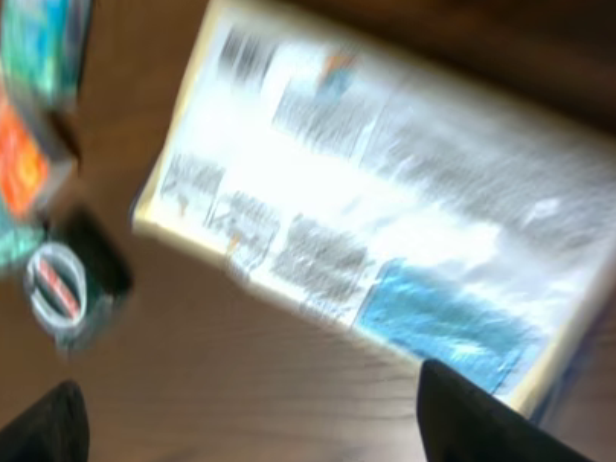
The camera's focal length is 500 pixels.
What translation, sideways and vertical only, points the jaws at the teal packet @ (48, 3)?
11.2 cm to the left and 7.3 cm up, then it's aligned.

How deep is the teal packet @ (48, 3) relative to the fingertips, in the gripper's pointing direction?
About 24.2 cm, forward only.

